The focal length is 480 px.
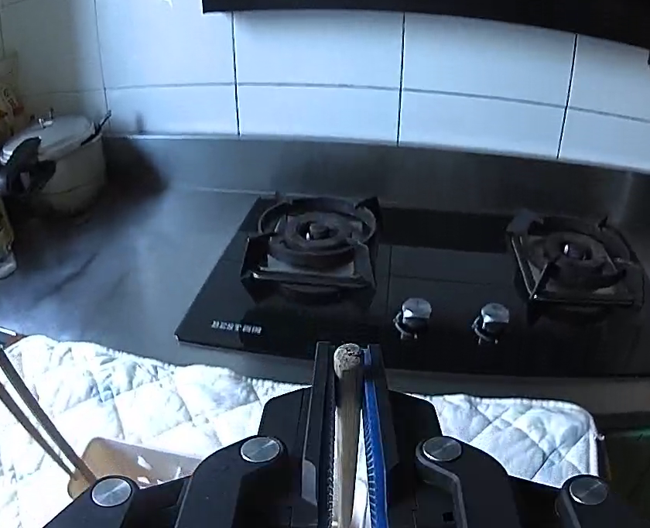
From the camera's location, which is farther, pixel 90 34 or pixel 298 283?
pixel 90 34

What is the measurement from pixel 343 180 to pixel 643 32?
0.658 meters

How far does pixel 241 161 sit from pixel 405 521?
94.9cm

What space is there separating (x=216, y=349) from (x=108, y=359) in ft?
0.470

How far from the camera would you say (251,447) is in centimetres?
8.2

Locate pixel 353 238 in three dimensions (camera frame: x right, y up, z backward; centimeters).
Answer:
(4.4, 4.0, -74.4)

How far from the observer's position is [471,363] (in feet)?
1.907

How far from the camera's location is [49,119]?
0.870 metres

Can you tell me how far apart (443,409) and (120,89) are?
3.019 ft

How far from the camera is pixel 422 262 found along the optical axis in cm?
77.1

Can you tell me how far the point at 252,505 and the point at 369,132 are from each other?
0.898 metres

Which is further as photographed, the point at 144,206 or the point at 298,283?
the point at 144,206

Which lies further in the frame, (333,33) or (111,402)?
(333,33)

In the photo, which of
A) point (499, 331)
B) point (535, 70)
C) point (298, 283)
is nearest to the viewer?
point (499, 331)

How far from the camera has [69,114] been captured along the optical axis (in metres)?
0.997

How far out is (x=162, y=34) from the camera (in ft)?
2.831

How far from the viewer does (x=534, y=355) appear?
0.584 metres

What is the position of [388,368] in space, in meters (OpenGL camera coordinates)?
(0.078, -0.130, -0.581)

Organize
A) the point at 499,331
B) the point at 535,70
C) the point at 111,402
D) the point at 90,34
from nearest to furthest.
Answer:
the point at 111,402
the point at 499,331
the point at 535,70
the point at 90,34

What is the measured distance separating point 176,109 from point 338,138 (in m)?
0.360

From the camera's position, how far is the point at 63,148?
2.706 feet

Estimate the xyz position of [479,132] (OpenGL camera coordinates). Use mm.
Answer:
(301, 254, -871)

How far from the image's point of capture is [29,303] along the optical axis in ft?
2.233
